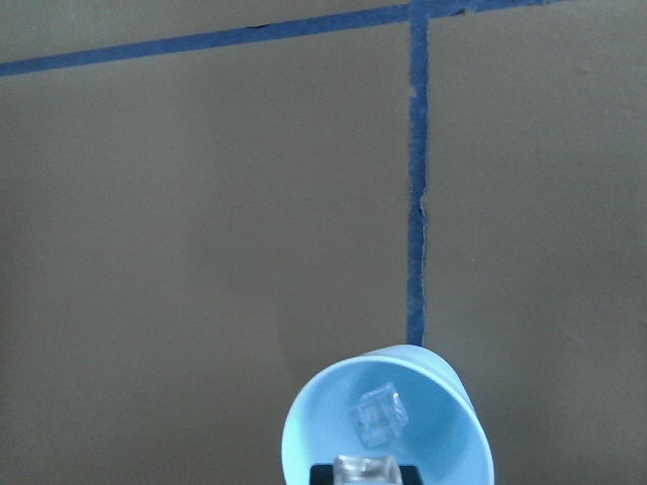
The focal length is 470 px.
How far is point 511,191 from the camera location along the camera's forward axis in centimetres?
23.6

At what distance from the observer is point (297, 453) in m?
0.186

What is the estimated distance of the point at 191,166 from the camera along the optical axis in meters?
0.292

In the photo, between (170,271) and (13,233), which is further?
(13,233)

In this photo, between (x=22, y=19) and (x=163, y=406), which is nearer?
(x=163, y=406)

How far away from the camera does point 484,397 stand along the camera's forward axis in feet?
0.775

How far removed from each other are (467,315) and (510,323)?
0.021 m

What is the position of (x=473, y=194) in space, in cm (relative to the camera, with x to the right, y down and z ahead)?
(7.7, -2.4, 24.2)

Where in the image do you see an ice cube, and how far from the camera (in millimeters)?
(366,471), 135 millimeters

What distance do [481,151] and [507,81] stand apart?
0.123 feet

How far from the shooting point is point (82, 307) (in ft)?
1.028

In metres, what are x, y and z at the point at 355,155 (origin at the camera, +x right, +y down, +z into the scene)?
(0.017, -0.048, 0.261)

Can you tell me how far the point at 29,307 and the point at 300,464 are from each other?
0.246 meters

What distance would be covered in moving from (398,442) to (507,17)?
0.222m

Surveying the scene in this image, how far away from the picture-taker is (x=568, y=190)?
229 mm

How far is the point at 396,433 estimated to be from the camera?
23.0 centimetres

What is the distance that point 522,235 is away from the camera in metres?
0.234

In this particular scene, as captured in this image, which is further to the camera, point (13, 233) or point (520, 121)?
point (13, 233)
